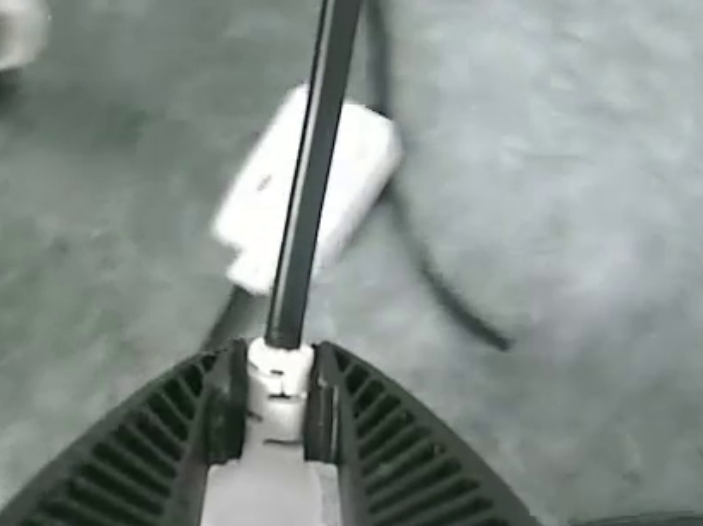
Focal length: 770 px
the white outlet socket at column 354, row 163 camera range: 0.22 metres
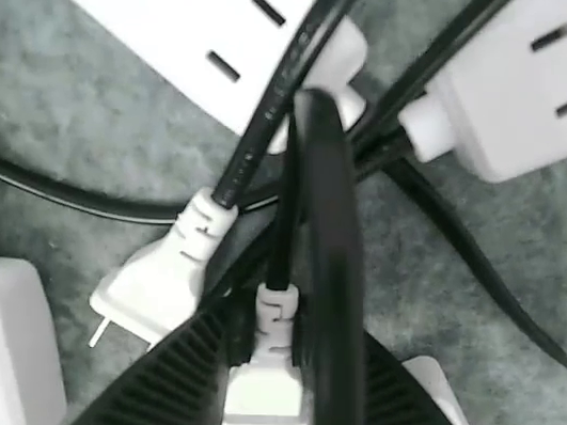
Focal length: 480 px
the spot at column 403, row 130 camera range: 0.10 metres
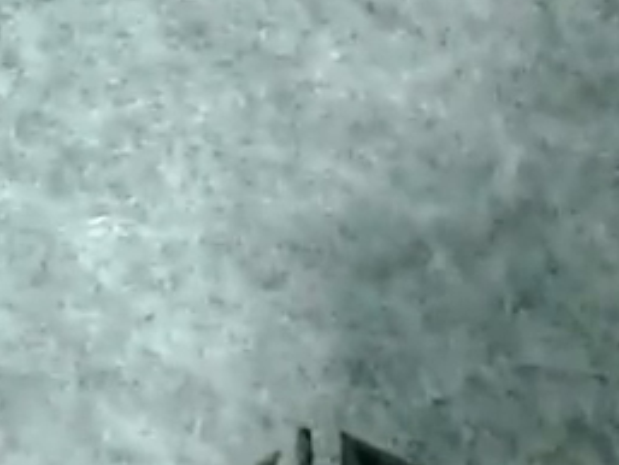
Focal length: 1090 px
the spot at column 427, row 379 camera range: 0.14 metres
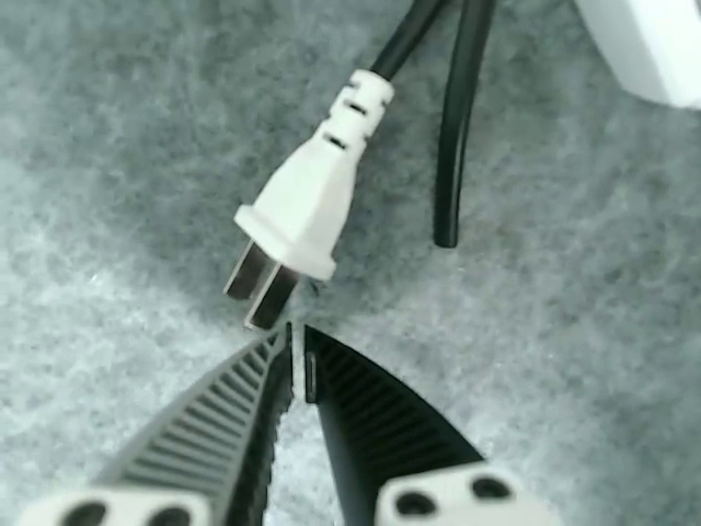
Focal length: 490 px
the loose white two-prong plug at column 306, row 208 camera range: 0.09 metres
